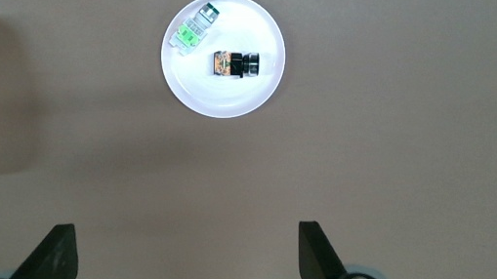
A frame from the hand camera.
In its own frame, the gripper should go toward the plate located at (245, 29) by 65 millimetres to the right and 106 millimetres up.
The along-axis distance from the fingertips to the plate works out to 421 millimetres.
